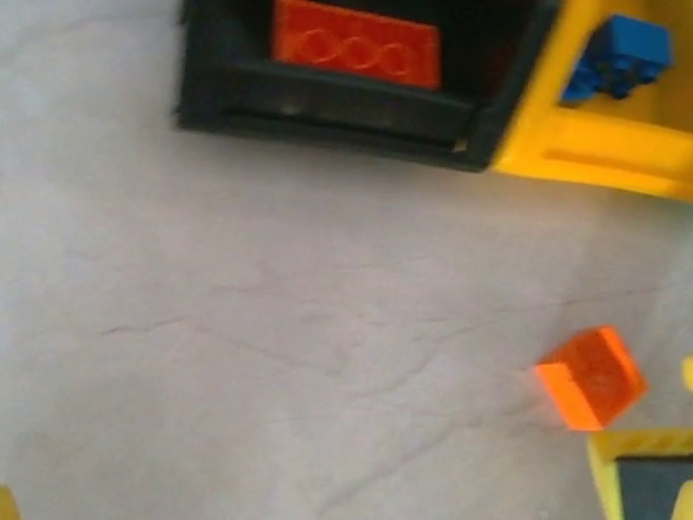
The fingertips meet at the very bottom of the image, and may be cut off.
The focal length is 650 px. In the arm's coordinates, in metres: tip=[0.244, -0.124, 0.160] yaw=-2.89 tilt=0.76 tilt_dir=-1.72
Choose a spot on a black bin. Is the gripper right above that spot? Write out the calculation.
Black bin: at (316, 125)
Where the gripper would land: (197, 467)
Error right in the image ≈ 0.031 m
Error up in the image ≈ 0.116 m
Image right, in the arm's axes = (cos(yaw), sin(yaw)) = (cos(-2.89), sin(-2.89)) = (-0.969, -0.249)
Image up, in the arm's axes = (-sin(yaw), cos(yaw)) = (0.249, -0.969)
Move = error right × image right + error up × image up = 0.031 × (-0.969, -0.249) + 0.116 × (0.249, -0.969) = (-0.001, -0.120) m
New position = tip + move = (0.244, -0.124) + (-0.001, -0.120) = (0.243, -0.244) m
Length of the move = √((-0.001)² + (-0.120)²) = 0.120 m
Lined up (within 0.02 m)? 0.120 ≥ 0.02, so no
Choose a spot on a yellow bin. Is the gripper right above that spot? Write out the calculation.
Yellow bin: at (630, 158)
Where the gripper would land: (197, 467)
Error right in the image ≈ 0.160 m
Error up in the image ≈ 0.117 m
Image right, in the arm's axes = (cos(yaw), sin(yaw)) = (cos(-2.89), sin(-2.89)) = (-0.969, -0.249)
Image up, in the arm's axes = (-sin(yaw), cos(yaw)) = (0.249, -0.969)
Move = error right × image right + error up × image up = 0.160 × (-0.969, -0.249) + 0.117 × (0.249, -0.969) = (-0.126, -0.153) m
New position = tip + move = (0.244, -0.124) + (-0.126, -0.153) = (0.118, -0.277) m
Length of the move = √((-0.126)² + (-0.153)²) = 0.198 m
Lined up (within 0.02 m)? 0.198 ≥ 0.02, so no
